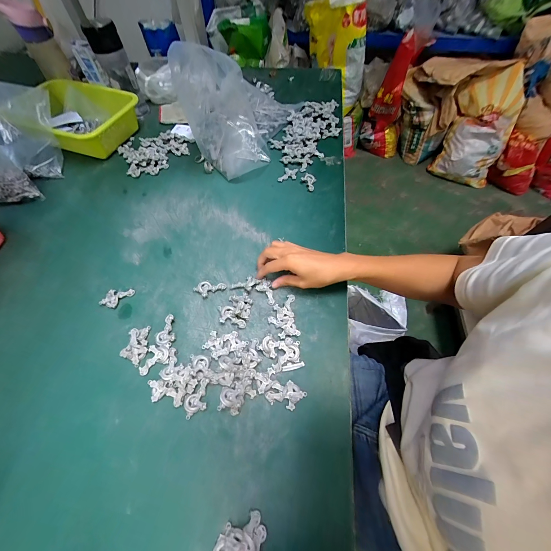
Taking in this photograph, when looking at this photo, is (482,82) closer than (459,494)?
No

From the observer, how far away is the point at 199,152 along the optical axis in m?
0.571

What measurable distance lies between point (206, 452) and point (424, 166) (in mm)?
2042

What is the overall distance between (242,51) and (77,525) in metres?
2.182

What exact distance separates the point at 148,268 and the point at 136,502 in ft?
1.031

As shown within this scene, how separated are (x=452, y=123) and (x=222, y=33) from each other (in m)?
1.568

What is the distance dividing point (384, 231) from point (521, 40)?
1218mm

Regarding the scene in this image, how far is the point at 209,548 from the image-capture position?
0.255m

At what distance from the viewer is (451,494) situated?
0.691 ft

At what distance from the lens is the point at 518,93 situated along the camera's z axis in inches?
52.90

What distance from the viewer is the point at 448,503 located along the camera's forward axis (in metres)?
0.210

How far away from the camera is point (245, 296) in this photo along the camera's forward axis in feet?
1.273

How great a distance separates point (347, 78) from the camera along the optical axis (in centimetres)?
149.8

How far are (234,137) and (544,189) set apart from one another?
2191mm

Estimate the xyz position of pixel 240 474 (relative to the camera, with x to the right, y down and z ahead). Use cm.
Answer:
(-4.1, 23.1, 28.5)

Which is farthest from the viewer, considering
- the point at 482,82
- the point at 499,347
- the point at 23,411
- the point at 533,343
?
the point at 482,82

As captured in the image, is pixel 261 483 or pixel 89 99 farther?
pixel 89 99

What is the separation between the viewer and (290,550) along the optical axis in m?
0.251

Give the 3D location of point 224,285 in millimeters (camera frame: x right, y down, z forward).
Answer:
(-83, 16, 398)

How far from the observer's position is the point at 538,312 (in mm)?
208

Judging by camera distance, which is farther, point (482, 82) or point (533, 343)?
point (482, 82)

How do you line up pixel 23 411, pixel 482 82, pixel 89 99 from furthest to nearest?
pixel 482 82
pixel 89 99
pixel 23 411

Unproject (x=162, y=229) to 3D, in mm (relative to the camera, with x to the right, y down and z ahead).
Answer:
(-217, -88, 472)
